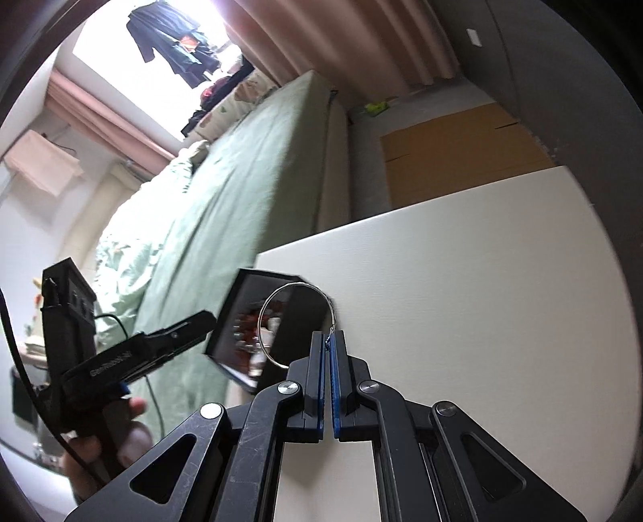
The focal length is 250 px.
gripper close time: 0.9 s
(1) Find the real distance, not the image one, between the white table at (482, 281) and the box at (241, 317). I need it in cm. Round it. Reply in plain English.
Solution: The direct distance between the white table at (482, 281) and the box at (241, 317) works out to 24 cm.
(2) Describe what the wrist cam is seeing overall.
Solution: A fisheye view of a bedroom, with black gripper jaws holding a thin metal ring over a pale tabletop. Behind it are a made bed, long curtains and a bright window with clothes hanging in front. A hand and some black hardware show at the lower left.
(3) closer one? the box at (241, 317) / point (293, 344)
Reply in plain English.
Solution: For the box at (241, 317) versus point (293, 344), closer to the camera is point (293, 344).
(4) How much greater is the camera distance to point (178, 376) than to the white table at (482, 281)? I need it in cm. Round it. Reply in plain English.
Solution: Behind the white table at (482, 281), at a greater camera distance, sits point (178, 376), by 19 cm.
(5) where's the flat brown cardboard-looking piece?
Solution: It's lying on the floor, beyond the table and to the right of the bed.
(6) Measure point (416, 411) to point (178, 376), straight line. I need it in cm. Round it. Reply in plain English.
Solution: Taking depth into account, point (416, 411) and point (178, 376) are 44 cm apart.
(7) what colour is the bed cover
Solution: pale green
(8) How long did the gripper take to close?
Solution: 0.9 s
